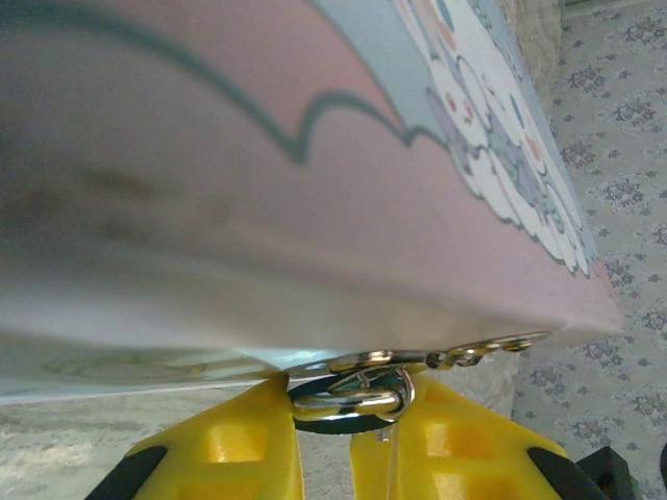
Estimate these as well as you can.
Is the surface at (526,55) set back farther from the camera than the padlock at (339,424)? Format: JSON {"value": true}
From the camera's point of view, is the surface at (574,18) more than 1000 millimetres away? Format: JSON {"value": false}
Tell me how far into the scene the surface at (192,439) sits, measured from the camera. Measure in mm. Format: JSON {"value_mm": 64}
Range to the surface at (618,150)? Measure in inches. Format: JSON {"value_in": 23.2}
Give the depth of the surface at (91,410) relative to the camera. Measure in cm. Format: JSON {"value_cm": 12.7}
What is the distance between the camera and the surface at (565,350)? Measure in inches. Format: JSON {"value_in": 23.9}
